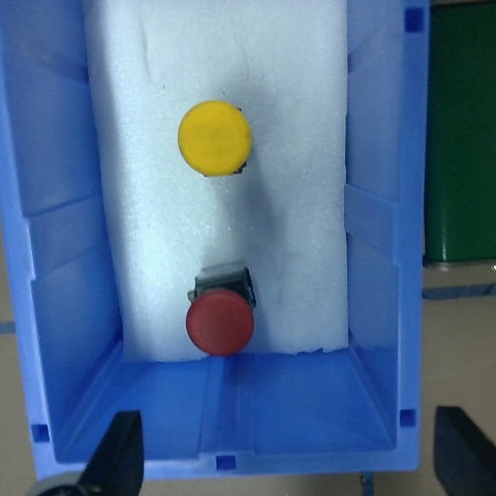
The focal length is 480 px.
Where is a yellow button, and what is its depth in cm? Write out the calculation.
Position in the image: (214, 138)
Edge pixels: (214, 100), (214, 176)
Size in the image = 176 - 100 = 76 px
Physical size: about 3.7 cm
Depth = focal length * physical size / size in the image = 480 * 3.7 / 76 = 23.4 cm
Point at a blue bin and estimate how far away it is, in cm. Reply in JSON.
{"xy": [18, 258], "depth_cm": 23.8}
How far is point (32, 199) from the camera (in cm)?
24.4
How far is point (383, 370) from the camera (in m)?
0.273
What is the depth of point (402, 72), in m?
0.211
